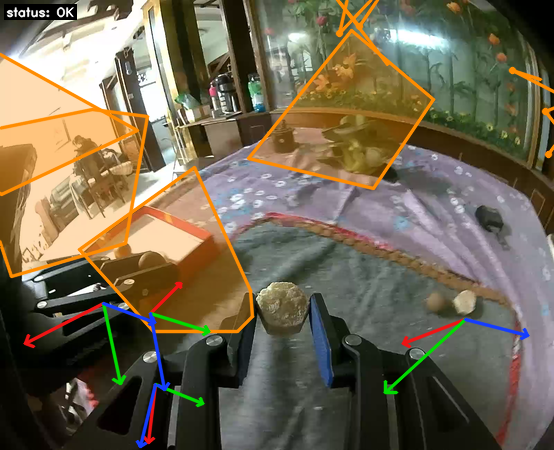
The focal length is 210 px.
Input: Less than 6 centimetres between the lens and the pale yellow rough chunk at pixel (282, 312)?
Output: No.
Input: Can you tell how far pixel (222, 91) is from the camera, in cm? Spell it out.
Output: One hundred forty-five centimetres.
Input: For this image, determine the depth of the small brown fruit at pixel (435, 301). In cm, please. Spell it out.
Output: Sixteen centimetres.
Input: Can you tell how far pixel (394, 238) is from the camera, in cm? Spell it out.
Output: Twenty-five centimetres.
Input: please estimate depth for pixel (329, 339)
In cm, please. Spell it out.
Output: Eight centimetres.
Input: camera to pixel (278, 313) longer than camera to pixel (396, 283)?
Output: No.
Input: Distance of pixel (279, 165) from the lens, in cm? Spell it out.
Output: Forty-seven centimetres.
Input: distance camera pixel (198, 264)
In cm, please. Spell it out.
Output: Twenty-five centimetres.
